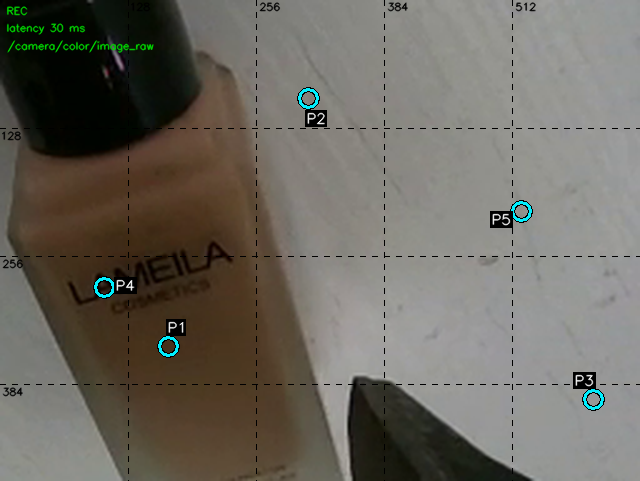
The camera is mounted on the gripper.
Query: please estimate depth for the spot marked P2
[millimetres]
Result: Approximately 148 millimeters.
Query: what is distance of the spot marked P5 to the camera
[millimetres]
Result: That's 165 millimeters.
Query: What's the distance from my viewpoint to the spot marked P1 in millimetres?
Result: Its depth is about 127 millimeters.
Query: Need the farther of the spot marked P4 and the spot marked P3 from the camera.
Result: I'd go with the spot marked P3.
